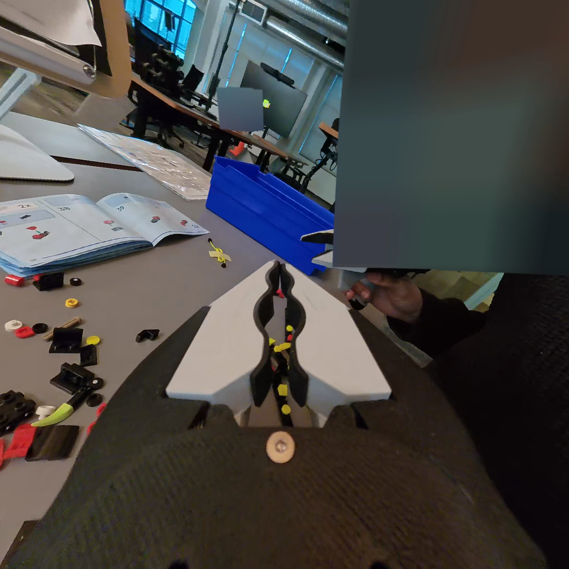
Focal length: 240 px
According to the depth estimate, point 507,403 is 17.8 cm from the camera.
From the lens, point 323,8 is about 396.9 cm away.
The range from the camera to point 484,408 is 19.3 cm.
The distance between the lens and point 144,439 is 5.5 cm.
